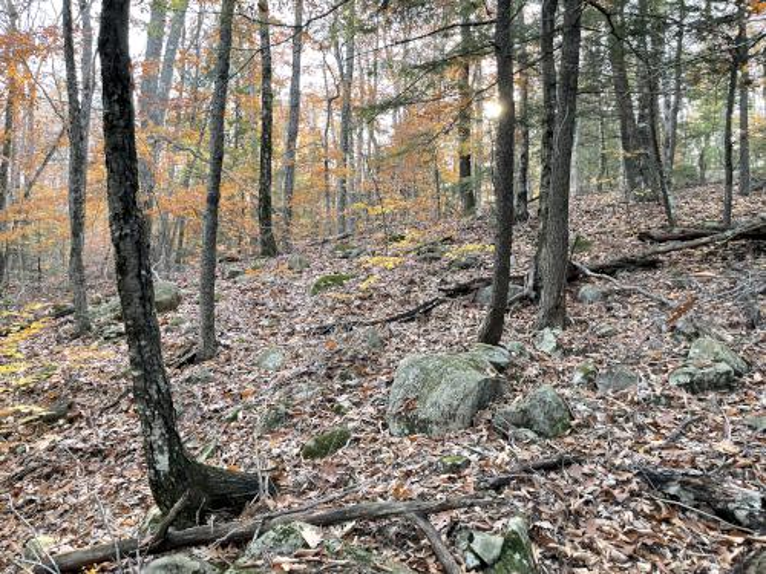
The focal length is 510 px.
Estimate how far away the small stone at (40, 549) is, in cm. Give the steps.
Edges: (24, 556), (55, 539)
Actual span ≈ 29.7 cm
Span in pixels = √((55 - 24)² + (556 - 539)²) = 35 px
Distance = focal length × actual span / span in pixels = 510 × 29.7 / 35 = 432.8 cm
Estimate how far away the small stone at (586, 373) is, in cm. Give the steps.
Edges: (572, 373), (597, 373)
Actual span ≈ 28.4 cm
Span in pixels = 597 - 572 = 25 px
Distance = focal length × actual span / span in pixels = 510 × 28.4 / 25 = 579.4 cm
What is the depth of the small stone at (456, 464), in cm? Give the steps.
Edges: (438, 463), (470, 462)
Actual span ≈ 27.0 cm
Span in pixels = √((470 - 438)² + (463 - 462)²) = 32 px
Distance = focal length × actual span / span in pixels = 510 × 27.0 / 32 = 430.3 cm
